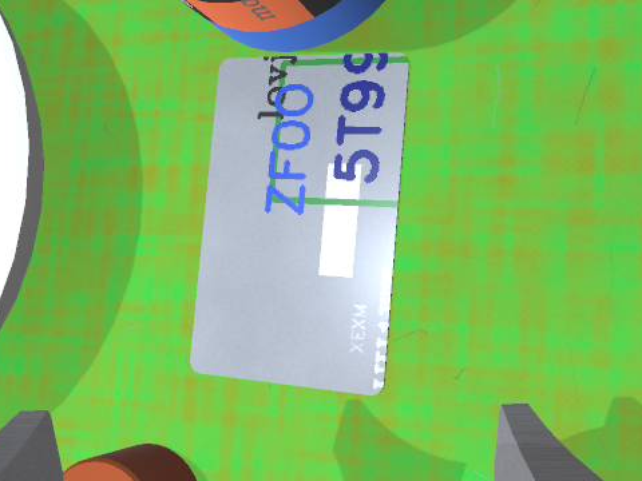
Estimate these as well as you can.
| the card at (301, 221) → the surface at (329, 378) length | 4.1 centimeters |
| distance from camera to the surface at (155, 473) | 18.0 centimeters |
| the card at (301, 221) depth from viewpoint | 18.8 centimeters |
| measured depth of the surface at (329, 378) | 18.1 centimeters |
